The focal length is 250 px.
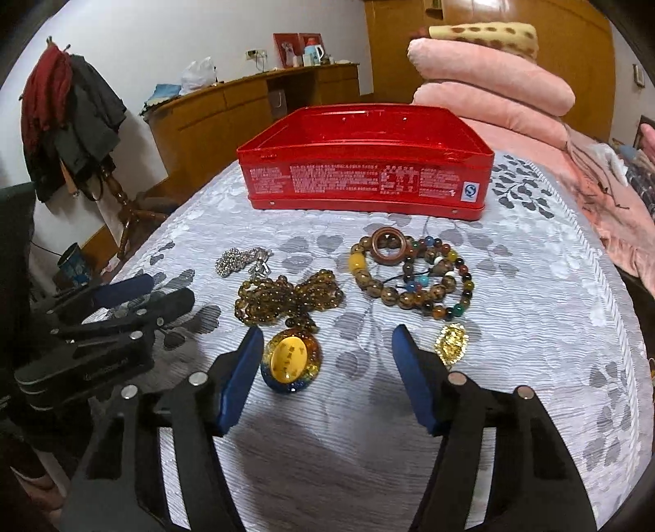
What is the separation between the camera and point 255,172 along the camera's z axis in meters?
0.23

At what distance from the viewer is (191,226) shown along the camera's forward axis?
25.4cm

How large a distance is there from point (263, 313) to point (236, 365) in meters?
0.07

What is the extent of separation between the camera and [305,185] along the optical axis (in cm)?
22.6

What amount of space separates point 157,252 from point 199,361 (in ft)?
0.52

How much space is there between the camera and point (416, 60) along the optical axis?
2.115ft

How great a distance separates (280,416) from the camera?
0.11m

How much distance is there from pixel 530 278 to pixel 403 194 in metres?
0.13

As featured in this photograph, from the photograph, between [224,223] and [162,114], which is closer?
[224,223]

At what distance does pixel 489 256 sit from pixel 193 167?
1601 millimetres

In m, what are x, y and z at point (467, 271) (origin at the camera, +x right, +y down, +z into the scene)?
(0.101, 0.002, 0.163)

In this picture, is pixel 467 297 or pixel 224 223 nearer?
pixel 467 297

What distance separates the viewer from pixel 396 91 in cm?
300.4

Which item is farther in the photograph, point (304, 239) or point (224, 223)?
point (224, 223)

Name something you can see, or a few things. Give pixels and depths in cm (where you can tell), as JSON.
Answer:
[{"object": "amber bead necklace", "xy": [287, 299]}, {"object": "coat stand", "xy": [74, 123]}, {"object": "silver chain", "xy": [242, 260]}, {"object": "wooden ring", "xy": [389, 258]}, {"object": "yellow oval pendant", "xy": [292, 360], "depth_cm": 13.2}, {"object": "small gold charm", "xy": [450, 342], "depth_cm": 12.8}]

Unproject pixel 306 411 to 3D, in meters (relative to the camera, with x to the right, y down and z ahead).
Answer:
(-0.012, 0.075, 0.116)

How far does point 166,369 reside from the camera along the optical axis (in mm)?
135

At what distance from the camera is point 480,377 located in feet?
0.37
